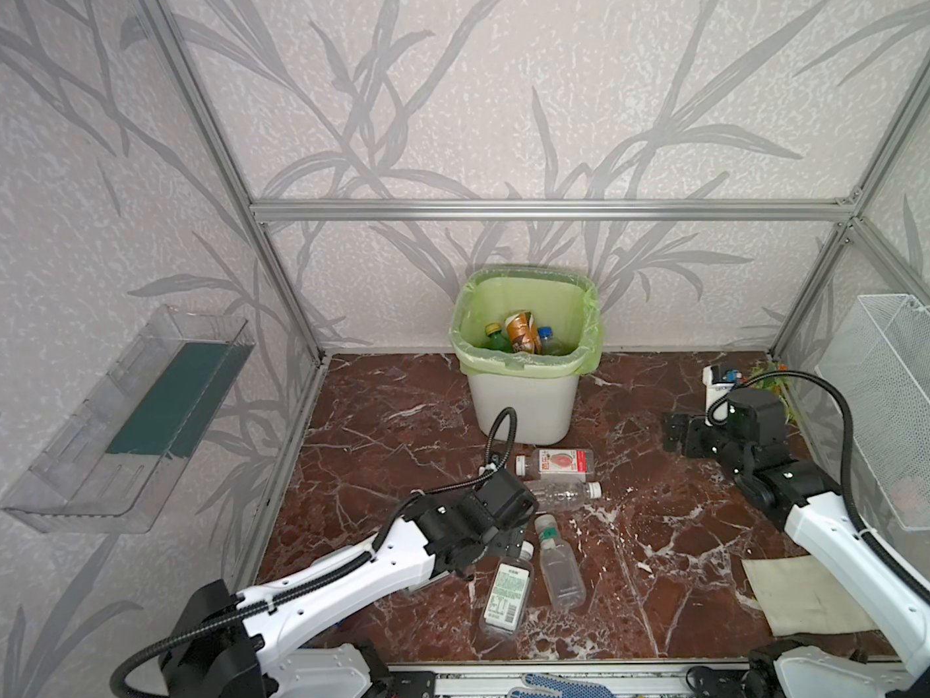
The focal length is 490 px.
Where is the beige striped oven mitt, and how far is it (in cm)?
(784, 590), 85.6 cm
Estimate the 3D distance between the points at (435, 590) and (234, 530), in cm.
42.2
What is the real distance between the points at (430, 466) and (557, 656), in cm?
44.3
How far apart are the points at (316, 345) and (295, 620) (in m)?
0.94
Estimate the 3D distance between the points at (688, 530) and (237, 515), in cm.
88.1
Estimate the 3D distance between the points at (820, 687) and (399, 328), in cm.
107.2
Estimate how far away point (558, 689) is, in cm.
75.6
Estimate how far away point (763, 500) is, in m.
0.57
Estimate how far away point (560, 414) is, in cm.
98.5
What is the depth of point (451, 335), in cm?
84.4
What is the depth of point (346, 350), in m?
1.27
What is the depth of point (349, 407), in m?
1.13
